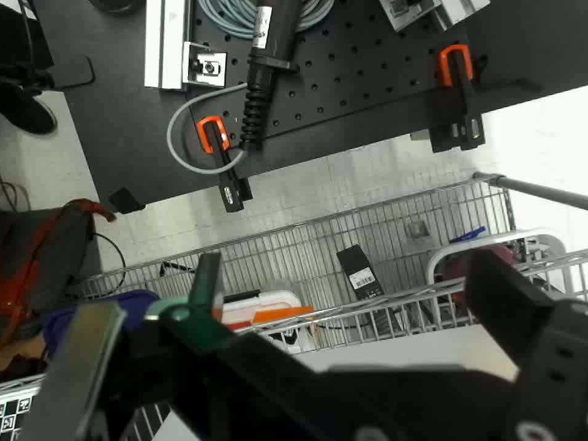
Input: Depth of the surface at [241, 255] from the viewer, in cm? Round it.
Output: It's 138 cm away.
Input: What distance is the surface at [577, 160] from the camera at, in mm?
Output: Estimated at 1274 mm.
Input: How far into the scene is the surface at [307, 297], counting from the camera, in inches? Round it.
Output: Its depth is about 55 in.
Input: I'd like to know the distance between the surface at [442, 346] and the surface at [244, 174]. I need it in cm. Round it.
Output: My estimate is 31 cm.
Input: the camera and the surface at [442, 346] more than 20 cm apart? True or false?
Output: True
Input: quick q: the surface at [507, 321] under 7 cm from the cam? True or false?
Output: False
